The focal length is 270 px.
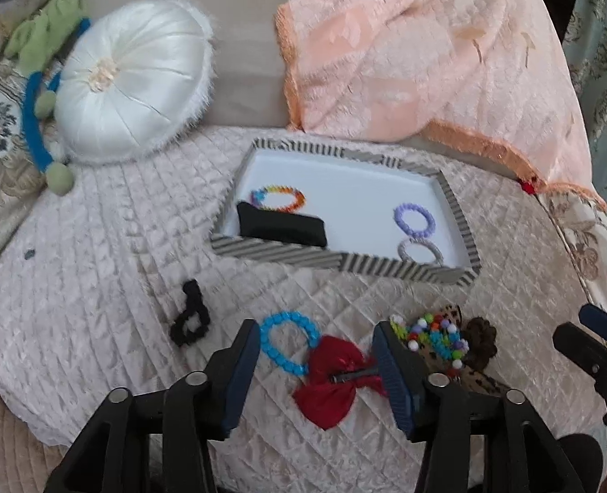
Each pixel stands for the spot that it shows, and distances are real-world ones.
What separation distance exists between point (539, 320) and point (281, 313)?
1.217 ft

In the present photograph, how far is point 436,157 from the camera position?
549 millimetres

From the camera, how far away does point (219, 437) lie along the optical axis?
0.061m

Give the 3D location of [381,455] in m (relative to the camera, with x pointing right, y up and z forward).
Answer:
(0.070, -0.189, 0.189)

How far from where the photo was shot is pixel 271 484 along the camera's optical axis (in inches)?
6.94

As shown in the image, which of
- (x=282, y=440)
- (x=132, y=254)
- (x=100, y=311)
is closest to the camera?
(x=282, y=440)

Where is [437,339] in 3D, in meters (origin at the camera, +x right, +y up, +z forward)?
(0.128, -0.088, 0.229)

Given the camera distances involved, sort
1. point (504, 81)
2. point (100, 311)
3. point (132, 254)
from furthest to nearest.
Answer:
point (504, 81) > point (132, 254) > point (100, 311)

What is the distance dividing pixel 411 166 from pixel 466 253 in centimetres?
19.0

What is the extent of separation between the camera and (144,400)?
6.6 cm

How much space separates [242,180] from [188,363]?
0.265 meters

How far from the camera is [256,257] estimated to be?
310mm

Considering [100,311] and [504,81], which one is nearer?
[100,311]

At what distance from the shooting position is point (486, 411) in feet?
0.187

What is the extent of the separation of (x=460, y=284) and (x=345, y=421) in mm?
225

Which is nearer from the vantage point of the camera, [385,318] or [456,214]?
[385,318]

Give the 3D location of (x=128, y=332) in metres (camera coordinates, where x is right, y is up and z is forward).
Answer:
(-0.185, -0.086, 0.235)

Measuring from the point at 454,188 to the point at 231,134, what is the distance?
46.7 cm

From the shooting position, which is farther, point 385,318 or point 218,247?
point 218,247

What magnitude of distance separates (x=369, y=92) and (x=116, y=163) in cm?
52.7

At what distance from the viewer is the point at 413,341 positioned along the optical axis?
0.768 feet

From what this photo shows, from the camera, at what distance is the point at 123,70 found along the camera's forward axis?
13.79 inches

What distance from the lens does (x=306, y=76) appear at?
0.460 metres
